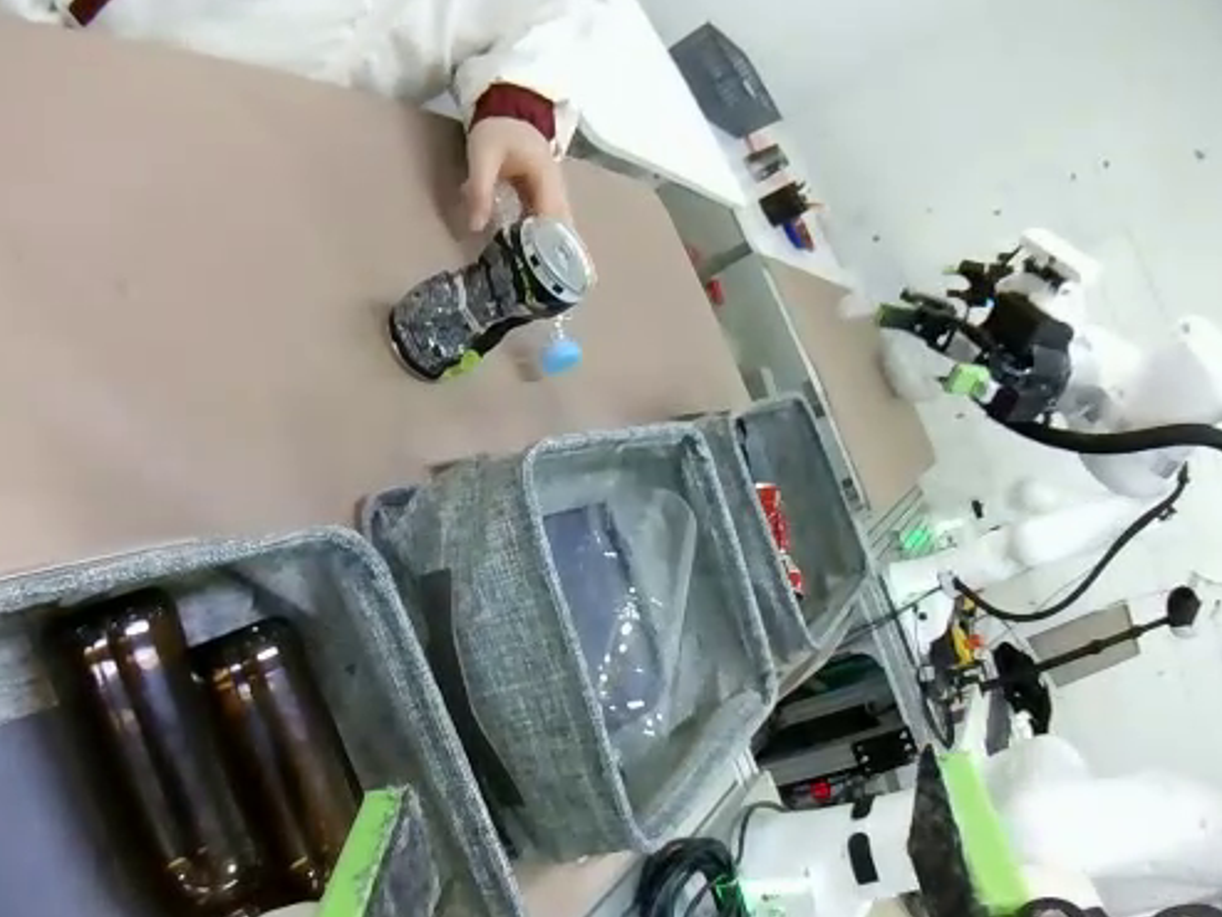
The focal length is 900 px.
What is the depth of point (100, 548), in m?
0.361
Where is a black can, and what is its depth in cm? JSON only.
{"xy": [534, 273], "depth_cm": 48.6}
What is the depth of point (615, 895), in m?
0.784
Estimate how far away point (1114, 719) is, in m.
2.750
